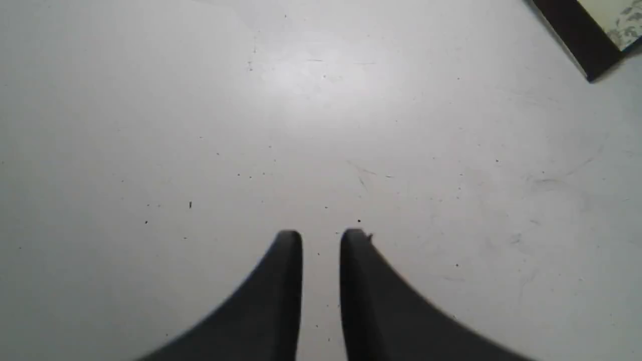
Fingertips: closer than 26 in to the fan located at column 585, row 34?
Answer: yes
